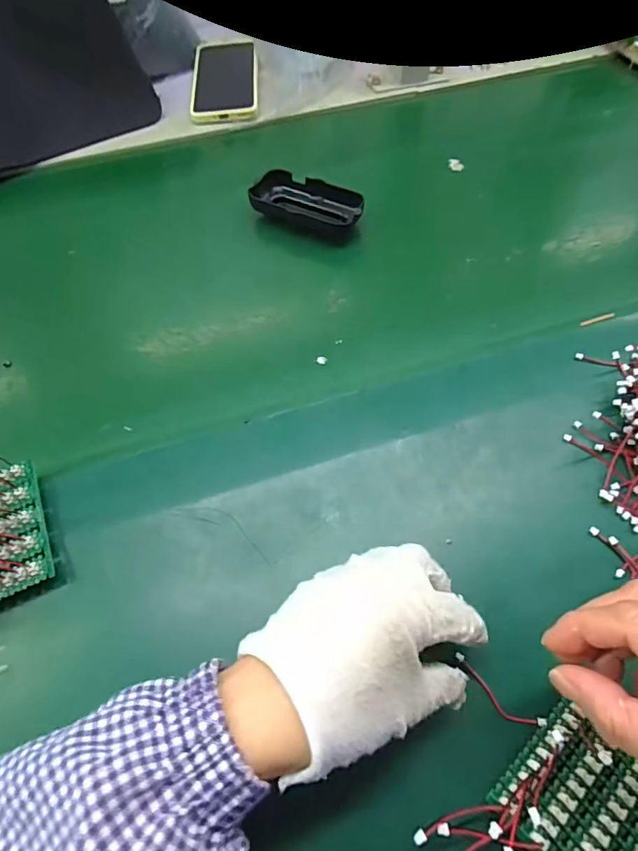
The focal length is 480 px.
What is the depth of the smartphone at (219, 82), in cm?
59.4
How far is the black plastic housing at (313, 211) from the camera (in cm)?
48.1
